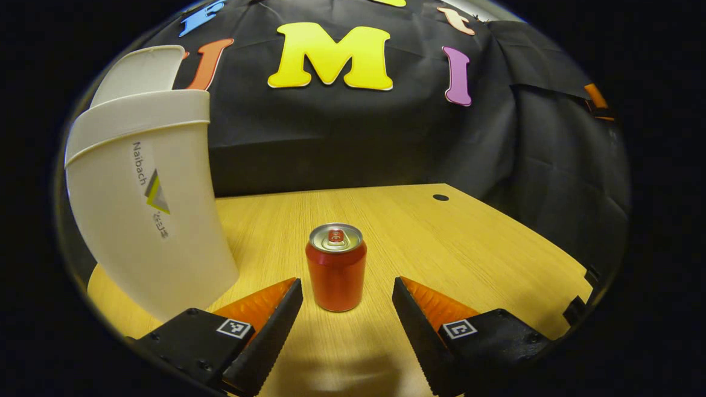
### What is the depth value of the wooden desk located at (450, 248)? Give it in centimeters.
Approx. 30.4 centimetres.

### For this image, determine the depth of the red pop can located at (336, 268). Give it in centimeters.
Approx. 16.1 centimetres.

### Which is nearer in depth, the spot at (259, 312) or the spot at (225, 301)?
The spot at (259, 312).

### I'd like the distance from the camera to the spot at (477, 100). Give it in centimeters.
Approx. 53.4 centimetres.

